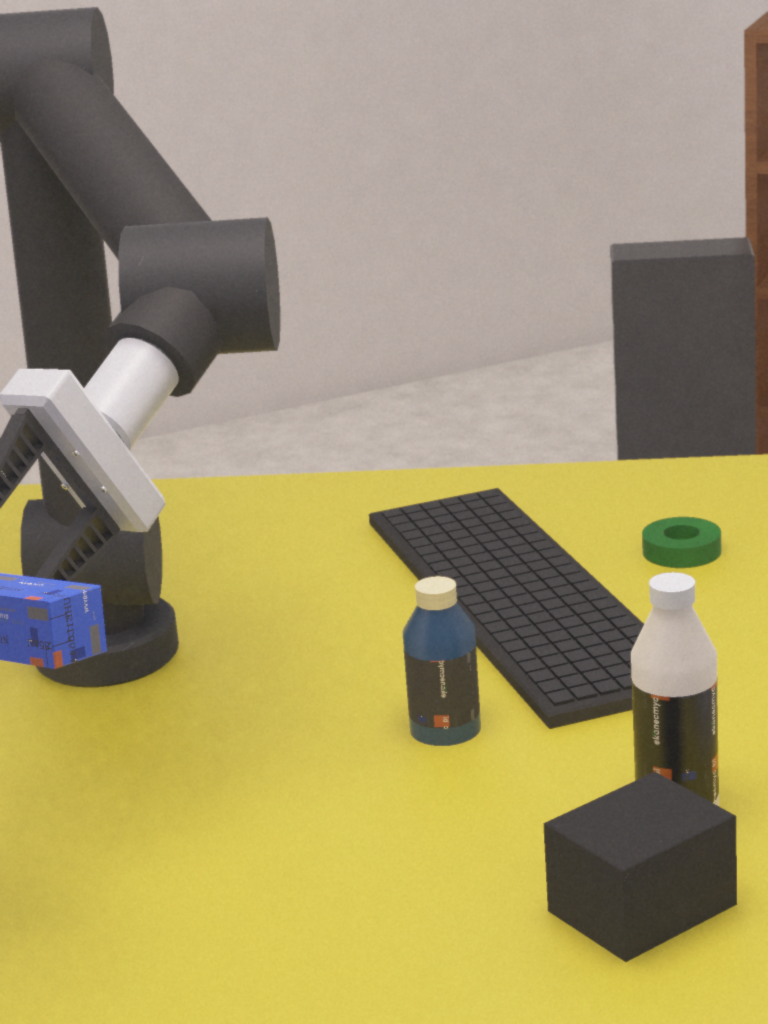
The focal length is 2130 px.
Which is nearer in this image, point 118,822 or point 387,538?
point 118,822

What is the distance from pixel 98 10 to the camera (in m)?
1.617

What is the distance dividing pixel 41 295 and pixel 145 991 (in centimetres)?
57.2

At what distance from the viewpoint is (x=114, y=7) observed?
13.972 ft

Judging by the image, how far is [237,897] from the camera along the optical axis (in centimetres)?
142.0

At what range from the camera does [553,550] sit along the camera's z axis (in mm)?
1858

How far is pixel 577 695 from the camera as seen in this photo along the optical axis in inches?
63.37

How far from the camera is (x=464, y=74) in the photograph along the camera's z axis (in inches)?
181.11

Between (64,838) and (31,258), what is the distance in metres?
0.447

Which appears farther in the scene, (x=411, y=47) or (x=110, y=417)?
(x=411, y=47)

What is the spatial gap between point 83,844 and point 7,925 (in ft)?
0.339

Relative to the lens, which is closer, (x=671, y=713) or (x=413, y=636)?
(x=671, y=713)

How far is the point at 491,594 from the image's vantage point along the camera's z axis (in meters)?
1.785

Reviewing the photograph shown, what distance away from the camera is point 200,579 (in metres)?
1.898

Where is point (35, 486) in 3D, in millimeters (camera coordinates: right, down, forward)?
(-350, -26, 2135)

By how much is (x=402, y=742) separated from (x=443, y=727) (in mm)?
37

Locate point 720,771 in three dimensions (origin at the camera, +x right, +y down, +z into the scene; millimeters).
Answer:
(241, 186, 1524)

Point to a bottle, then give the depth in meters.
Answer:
[441, 667], 1.562 meters
